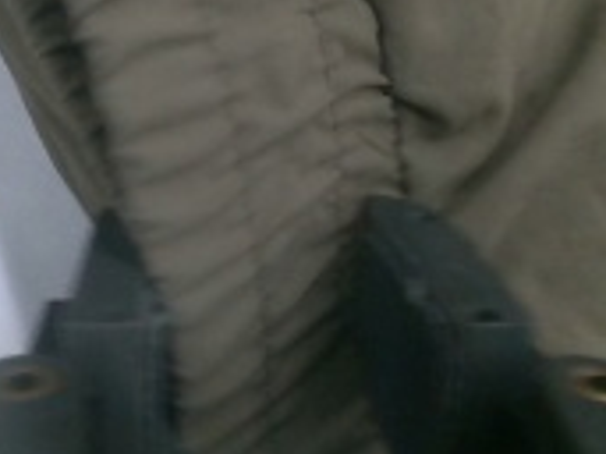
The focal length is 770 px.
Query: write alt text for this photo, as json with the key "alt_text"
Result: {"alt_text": "blurry close-up of gathered, stitched fabric between two dark gripper fingers"}
Query: Quick one: depth of the gathered elastic cuff at x=260, y=129?
Result: Somewhere near 8.7 cm.
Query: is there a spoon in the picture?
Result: no, there's no spoon in view.
Query: Depth estimate for the spot at pixel x=398, y=331, please.
Result: The camera is 8.1 cm from the spot at pixel x=398, y=331.
Query: So is the spot at pixel x=501, y=416 further from the camera than 4.1 cm, would you say? Return a boolean.
Result: True
Query: If I'm looking through this camera, how far away is the spot at pixel x=281, y=15?
Result: Maybe 8.9 cm.
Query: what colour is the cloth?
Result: it's a brownish olive colour.
